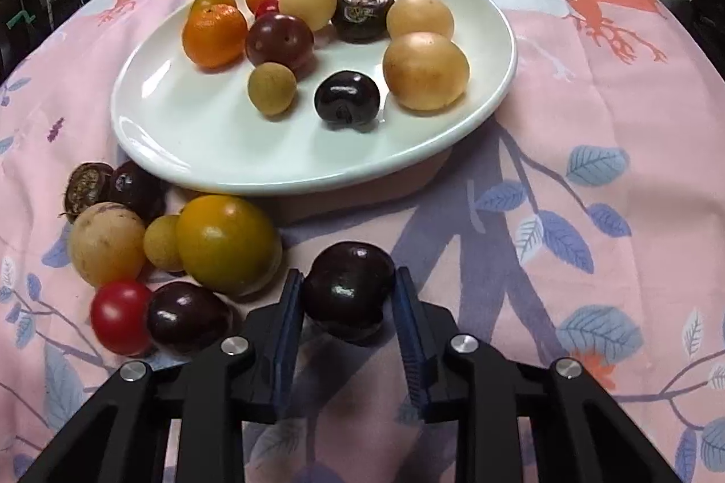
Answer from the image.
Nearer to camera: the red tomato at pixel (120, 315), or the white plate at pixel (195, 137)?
red tomato
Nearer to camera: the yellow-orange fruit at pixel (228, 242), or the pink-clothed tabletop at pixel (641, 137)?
yellow-orange fruit
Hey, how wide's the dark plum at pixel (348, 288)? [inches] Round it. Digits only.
1
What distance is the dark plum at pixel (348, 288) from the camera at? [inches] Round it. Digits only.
4
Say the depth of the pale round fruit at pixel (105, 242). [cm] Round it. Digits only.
12
